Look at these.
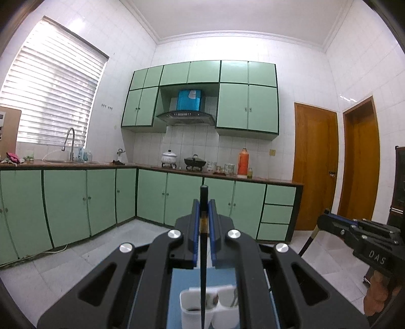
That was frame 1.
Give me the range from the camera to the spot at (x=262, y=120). Depth: 1.8 meters.
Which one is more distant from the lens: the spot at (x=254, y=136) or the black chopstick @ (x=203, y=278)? The spot at (x=254, y=136) lies farther out.
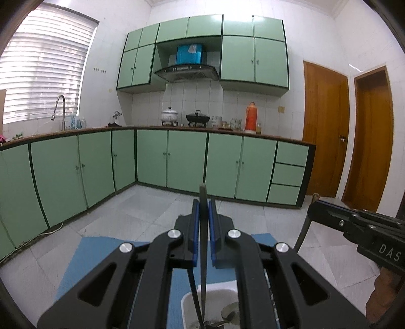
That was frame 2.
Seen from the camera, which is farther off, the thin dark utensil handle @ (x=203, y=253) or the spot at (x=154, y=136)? Farther: the spot at (x=154, y=136)
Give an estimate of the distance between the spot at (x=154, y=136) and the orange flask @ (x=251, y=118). I'd say 1.1 meters.
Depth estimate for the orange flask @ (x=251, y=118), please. 1.5 meters, roughly.
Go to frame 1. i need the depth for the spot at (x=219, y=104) Roughly 1.9 meters.
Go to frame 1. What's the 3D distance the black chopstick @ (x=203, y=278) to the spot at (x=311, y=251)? I get 2.0 meters.
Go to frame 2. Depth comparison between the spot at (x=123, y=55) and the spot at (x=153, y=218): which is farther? Looks like the spot at (x=123, y=55).
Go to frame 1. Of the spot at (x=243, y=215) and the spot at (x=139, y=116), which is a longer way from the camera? The spot at (x=139, y=116), by depth.
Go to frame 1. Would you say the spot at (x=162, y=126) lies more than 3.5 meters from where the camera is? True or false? false
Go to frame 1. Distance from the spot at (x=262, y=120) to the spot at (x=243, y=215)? The distance is about 1.2 meters.
